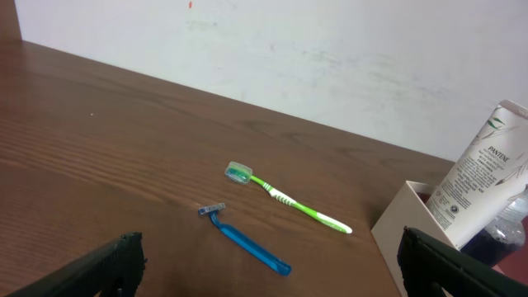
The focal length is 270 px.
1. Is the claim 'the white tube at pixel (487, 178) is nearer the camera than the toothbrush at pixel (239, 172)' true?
Yes.
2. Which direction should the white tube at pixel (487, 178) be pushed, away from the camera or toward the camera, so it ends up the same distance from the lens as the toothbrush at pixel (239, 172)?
Away from the camera.
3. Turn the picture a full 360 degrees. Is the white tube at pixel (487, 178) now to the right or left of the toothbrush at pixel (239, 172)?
Right.
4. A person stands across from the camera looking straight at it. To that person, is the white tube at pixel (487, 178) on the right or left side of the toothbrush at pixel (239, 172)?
Left.
